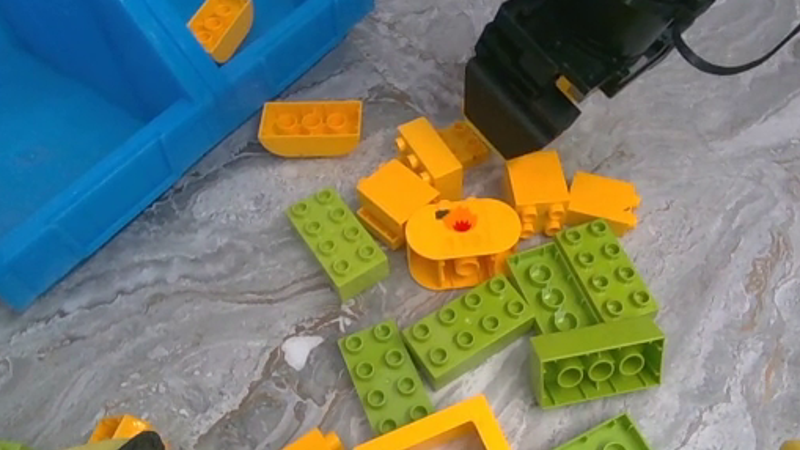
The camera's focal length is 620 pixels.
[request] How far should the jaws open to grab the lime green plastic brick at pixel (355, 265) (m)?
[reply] 0.031
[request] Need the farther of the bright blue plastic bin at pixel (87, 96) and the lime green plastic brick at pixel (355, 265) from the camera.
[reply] bright blue plastic bin
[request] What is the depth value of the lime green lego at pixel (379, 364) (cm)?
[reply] 31.6
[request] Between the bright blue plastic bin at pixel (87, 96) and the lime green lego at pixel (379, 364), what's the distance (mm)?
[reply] 299
